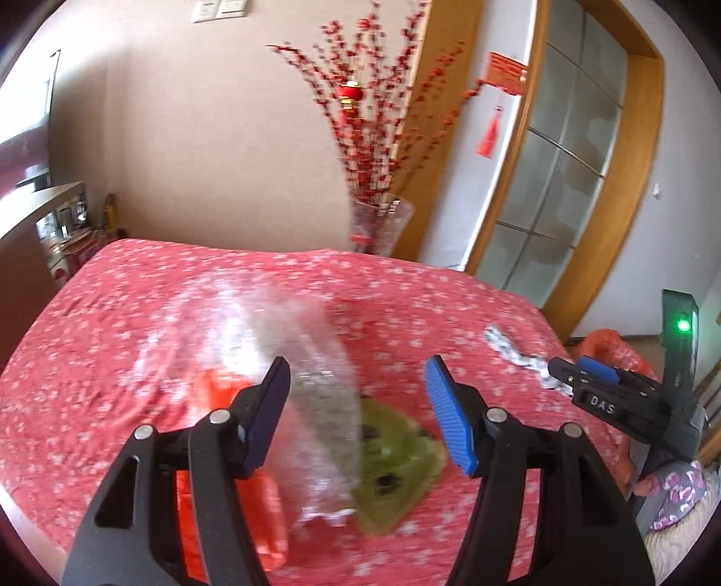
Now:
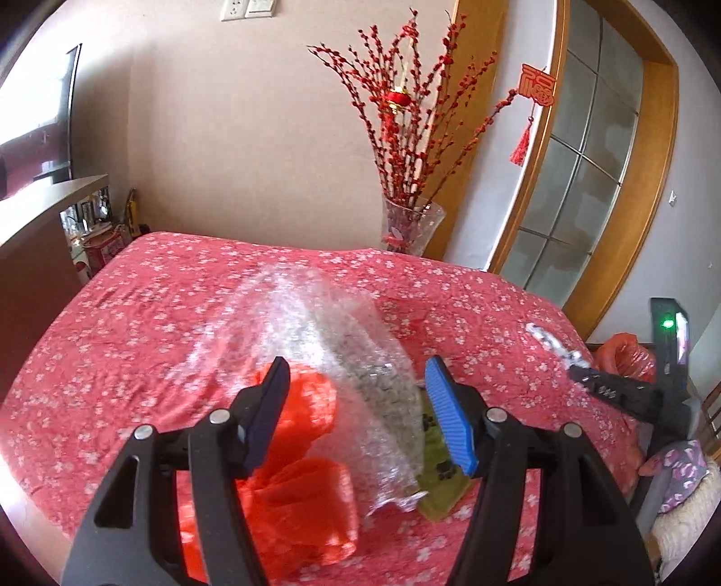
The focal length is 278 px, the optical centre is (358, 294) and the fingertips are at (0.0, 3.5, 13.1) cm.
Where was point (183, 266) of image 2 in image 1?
[143, 273]
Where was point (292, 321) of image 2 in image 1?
[233, 327]
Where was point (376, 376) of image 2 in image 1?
[313, 384]
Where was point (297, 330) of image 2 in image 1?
[237, 336]
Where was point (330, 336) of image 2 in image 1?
[269, 343]
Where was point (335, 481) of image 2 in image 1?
[262, 491]
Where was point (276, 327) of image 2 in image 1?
[217, 334]
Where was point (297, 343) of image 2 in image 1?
[236, 350]
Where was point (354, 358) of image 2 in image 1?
[292, 365]
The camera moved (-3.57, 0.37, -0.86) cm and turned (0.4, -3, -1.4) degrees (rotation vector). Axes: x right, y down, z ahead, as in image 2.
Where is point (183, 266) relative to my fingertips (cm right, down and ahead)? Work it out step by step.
Match in image 1: (143, 273)
Lens distortion: too large to triangulate
Depth: about 28.2 cm
Right of the camera: about -20.9 cm
Down from the camera: about -3.3 cm
Offset = (right, down, depth) - fingertips = (-20.9, -3.3, 28.2) - (0.0, 3.5, 13.1) = (-20.9, -6.8, 15.1) cm
Between the fingers? no
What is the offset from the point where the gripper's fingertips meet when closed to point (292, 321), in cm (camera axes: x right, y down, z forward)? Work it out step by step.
Match in image 1: (233, 327)
Lens distortion: too large to triangulate
Depth: about 20.9 cm
Right of the camera = (x - centre x) * depth / focal length = (292 - 358) * 20.9 / 278 = -5.0 cm
Down from the camera = (y - centre y) * depth / focal length = (321 - 294) * 20.9 / 278 = 2.0 cm
Offset = (right, down, depth) - fingertips = (-5.0, 2.0, 20.9) - (0.0, 3.5, 13.1) = (-5.0, -1.5, 7.8) cm
Between the fingers? no
